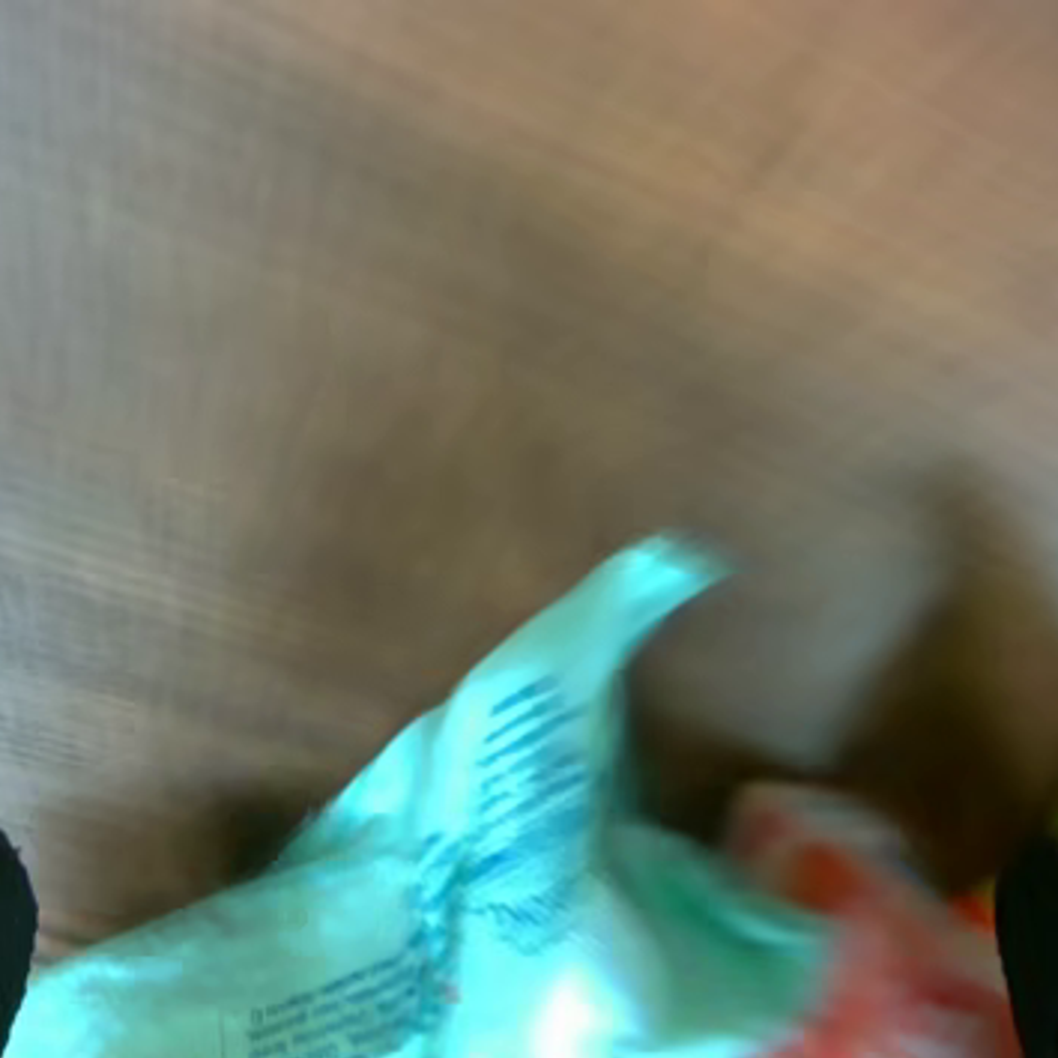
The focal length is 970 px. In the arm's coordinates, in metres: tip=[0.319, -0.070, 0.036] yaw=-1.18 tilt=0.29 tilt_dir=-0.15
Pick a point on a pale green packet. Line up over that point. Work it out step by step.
Pale green packet: pixel (479, 927)
Spot straight below the gripper: (491, 807)
Gap right in the picture: about -0.002 m
Gap up in the picture: about -0.013 m
Picture right, in the arm's axes = (cos(yaw), sin(yaw)) = (cos(-1.18), sin(-1.18)) = (0.381, -0.925)
Picture up, in the arm's axes = (-sin(yaw), cos(yaw)) = (0.925, 0.381)
Move = gap right * picture right + gap up * picture up = -0.002 * (0.381, -0.925) + (-0.013) * (0.925, 0.381) = (-0.013, -0.003) m
Goal = tip + move = (0.319, -0.070) + (-0.013, -0.003) = (0.306, -0.073) m
Length of the move = sqrt((-0.013)^2 + (-0.003)^2) = 0.013 m
Lined up to begin with (within 0.02 m)? 0.013 < 0.02, so yes
